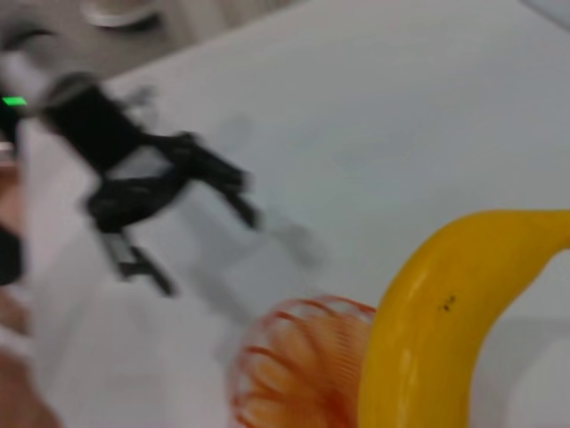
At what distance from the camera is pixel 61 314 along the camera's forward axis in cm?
47.1

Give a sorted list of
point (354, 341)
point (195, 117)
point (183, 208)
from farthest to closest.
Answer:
point (195, 117) → point (183, 208) → point (354, 341)

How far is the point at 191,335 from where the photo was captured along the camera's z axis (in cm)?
42.5

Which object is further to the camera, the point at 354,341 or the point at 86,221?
the point at 86,221

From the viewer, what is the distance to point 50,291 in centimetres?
49.3

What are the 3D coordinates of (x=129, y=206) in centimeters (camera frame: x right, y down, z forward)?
(-10.6, -0.6, 35.7)

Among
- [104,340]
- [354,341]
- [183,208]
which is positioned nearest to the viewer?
[354,341]

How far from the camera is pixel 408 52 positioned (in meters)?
0.61

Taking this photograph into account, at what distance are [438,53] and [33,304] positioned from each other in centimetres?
48.0

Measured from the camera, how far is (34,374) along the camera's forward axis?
43.6 cm

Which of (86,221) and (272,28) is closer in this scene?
(86,221)

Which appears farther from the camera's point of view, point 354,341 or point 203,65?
point 203,65

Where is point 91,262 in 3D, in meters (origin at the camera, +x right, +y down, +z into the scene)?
(-0.185, 0.044, 0.505)

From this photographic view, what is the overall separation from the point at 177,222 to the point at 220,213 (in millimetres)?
42

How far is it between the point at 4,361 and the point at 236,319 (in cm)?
115.5

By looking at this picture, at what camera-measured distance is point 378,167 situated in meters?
0.50

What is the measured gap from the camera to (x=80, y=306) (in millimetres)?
472

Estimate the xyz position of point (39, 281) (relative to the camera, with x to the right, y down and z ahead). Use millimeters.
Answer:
(-233, 61, 505)

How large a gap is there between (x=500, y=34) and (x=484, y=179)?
0.717 feet

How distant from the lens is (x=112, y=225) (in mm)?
364

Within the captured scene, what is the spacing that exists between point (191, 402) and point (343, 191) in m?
0.22

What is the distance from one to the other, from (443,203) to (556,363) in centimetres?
15.4

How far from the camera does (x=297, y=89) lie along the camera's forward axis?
2.004ft
